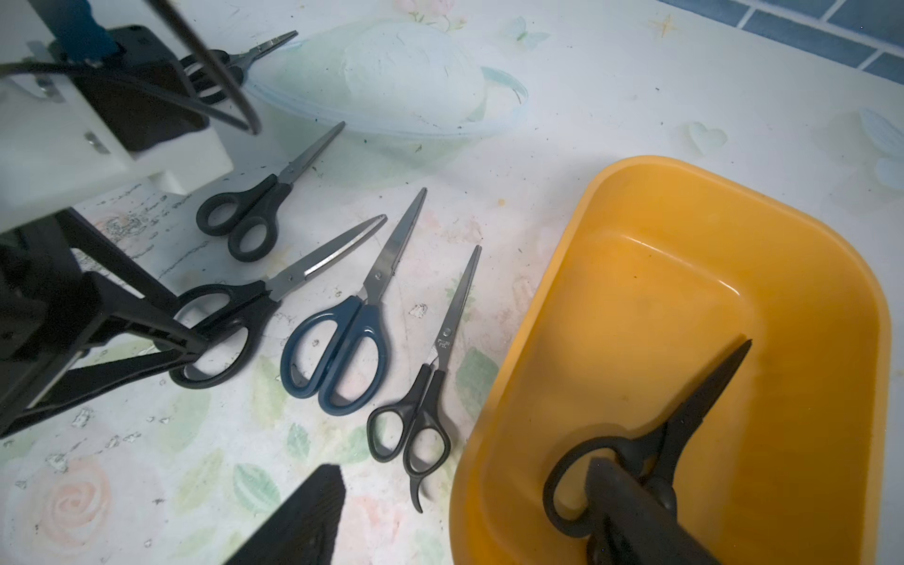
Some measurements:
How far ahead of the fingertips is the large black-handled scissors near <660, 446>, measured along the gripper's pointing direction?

~7.3 centimeters.

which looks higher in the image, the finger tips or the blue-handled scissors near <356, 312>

The blue-handled scissors near <356, 312>.

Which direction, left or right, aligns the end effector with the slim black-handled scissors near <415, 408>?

Left.

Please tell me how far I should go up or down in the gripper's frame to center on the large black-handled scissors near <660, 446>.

Down 7.7 centimeters.

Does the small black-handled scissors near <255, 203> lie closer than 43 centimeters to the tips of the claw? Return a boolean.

True

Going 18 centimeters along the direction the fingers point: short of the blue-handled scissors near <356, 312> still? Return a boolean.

False

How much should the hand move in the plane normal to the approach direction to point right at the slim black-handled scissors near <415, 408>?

Left 2.7 centimeters and down 6.8 centimeters.

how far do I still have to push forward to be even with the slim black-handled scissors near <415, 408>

~9.0 centimeters.

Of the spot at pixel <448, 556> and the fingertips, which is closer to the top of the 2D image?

The fingertips.

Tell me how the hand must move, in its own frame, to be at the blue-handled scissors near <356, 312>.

Left 7.1 centimeters, down 2.4 centimeters and forward 12.9 centimeters.

